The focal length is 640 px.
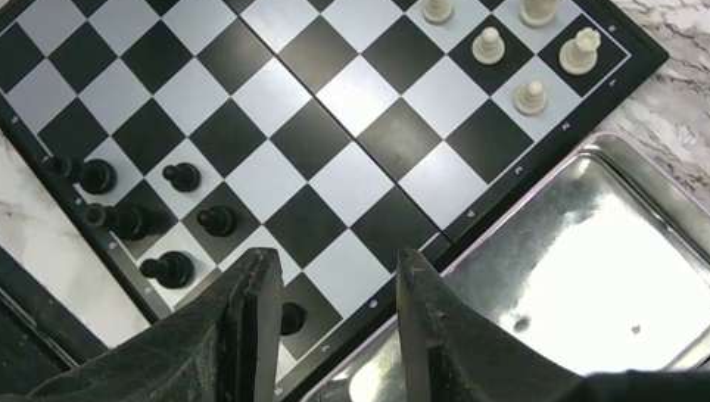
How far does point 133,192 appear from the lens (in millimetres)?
340

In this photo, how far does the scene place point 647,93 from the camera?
323 mm

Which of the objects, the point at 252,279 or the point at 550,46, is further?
the point at 550,46

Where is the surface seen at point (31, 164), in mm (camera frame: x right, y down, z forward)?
(-178, -20, 351)

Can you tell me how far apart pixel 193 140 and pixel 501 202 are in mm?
162

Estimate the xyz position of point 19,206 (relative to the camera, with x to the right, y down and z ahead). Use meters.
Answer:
(-0.192, 0.003, 0.367)

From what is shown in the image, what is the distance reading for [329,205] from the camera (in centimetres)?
32.3

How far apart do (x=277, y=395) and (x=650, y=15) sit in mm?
271

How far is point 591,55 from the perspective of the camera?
0.304 metres

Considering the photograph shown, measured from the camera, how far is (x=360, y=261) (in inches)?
12.51

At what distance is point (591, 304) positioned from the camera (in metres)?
0.311

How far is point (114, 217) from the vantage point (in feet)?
1.072

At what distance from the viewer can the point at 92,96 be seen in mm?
350

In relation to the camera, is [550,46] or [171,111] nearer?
[550,46]

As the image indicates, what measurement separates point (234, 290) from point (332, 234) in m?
0.208

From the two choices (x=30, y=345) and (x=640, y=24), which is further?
(x=30, y=345)

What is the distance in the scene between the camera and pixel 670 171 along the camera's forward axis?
1.039 ft

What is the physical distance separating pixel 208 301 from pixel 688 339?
272 millimetres

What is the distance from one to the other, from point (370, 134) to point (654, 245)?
15.0cm

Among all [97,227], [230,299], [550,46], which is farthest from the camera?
[97,227]

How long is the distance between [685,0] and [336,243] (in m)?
0.220

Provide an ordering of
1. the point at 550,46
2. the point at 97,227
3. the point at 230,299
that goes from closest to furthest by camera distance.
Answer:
the point at 230,299, the point at 550,46, the point at 97,227

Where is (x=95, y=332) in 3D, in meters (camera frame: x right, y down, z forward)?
(-0.142, 0.071, 0.351)
